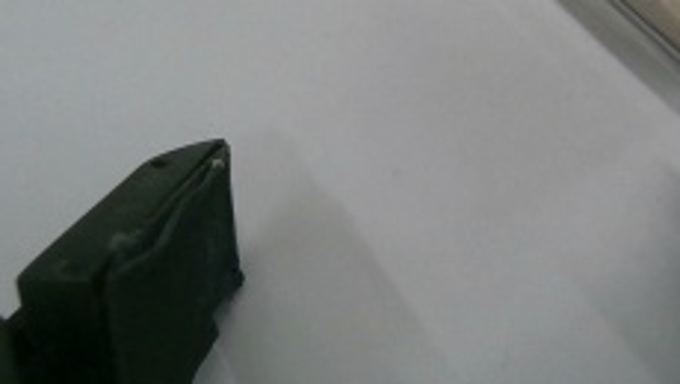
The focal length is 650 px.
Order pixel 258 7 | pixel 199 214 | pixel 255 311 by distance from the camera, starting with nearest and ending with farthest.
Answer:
pixel 199 214 → pixel 255 311 → pixel 258 7

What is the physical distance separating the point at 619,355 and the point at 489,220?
29 mm

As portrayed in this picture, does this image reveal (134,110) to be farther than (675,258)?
Yes

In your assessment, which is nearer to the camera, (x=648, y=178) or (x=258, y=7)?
(x=648, y=178)

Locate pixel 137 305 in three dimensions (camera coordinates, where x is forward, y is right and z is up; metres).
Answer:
(0.066, -0.019, -0.011)

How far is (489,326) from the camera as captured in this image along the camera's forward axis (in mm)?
100

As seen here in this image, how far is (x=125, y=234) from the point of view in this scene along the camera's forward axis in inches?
2.67

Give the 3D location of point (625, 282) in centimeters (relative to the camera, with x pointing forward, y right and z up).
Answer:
(9.9, 4.6, -1.5)

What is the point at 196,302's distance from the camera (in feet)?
0.262

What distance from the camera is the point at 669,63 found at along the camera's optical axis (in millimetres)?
113

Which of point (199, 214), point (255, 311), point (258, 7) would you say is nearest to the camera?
point (199, 214)

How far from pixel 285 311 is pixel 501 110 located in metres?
0.051

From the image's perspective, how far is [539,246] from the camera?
4.07 inches

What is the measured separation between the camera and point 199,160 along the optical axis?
0.083 metres

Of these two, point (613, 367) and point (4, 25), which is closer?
point (613, 367)

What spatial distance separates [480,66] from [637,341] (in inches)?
2.19

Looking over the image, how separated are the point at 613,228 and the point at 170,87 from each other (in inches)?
3.31

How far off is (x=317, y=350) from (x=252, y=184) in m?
0.031

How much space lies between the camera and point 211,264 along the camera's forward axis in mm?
85

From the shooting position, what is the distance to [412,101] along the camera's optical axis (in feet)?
0.384

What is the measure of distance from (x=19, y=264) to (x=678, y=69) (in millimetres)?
120

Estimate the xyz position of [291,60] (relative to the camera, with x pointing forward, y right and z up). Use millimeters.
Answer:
(124, -9, 25)

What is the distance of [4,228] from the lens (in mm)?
117
